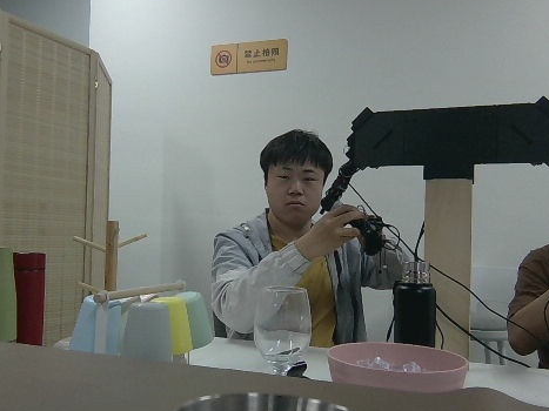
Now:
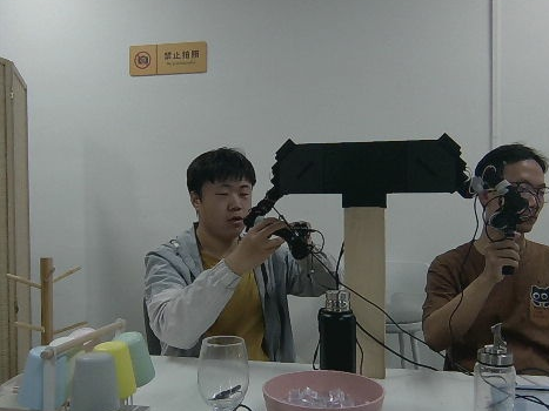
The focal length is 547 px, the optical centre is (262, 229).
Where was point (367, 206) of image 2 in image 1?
[452, 178]
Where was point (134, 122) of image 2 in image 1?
[213, 120]
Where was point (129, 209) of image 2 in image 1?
[205, 206]
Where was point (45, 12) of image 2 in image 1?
[133, 15]
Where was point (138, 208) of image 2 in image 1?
[213, 205]
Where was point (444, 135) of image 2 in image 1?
[543, 98]
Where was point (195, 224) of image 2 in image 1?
[267, 210]
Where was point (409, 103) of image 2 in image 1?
[501, 98]
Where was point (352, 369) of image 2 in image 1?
[430, 345]
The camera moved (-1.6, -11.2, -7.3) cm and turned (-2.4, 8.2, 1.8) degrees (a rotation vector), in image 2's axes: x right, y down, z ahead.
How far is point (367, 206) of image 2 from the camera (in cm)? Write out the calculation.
In image 1: (452, 178)
Lens distortion: small
With the camera's turn undone = (452, 178) rotated by (2.4, -8.2, -1.8) degrees = (367, 153)
Disparity in y = 153 − 206 = -53 px
Pixels from centre = 153 − 229 = -76 px
Depth = (focal length × move down − pixels from centre × move ahead) ÷ disparity = (547 × (-11.2) − (-76) × (-7.3)) ÷ (-53) = (-6126.4 − 554.8) ÷ (-53) = -6681.2 ÷ (-53) = 126.1 cm
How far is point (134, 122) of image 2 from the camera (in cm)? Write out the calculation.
In image 1: (213, 120)
Lens distortion: small
With the camera's turn undone = (213, 120) rotated by (2.4, -8.2, -1.8) degrees = (128, 96)
Disparity in y = 96 − 122 = -26 px
Pixels from centre = 96 − 229 = -133 px
Depth = (focal length × move down − pixels from centre × move ahead) ÷ disparity = (547 × (-11.2) − (-133) × (-7.3)) ÷ (-26) = (-6126.4 − 970.9) ÷ (-26) = -7097.3 ÷ (-26) = 273.0 cm
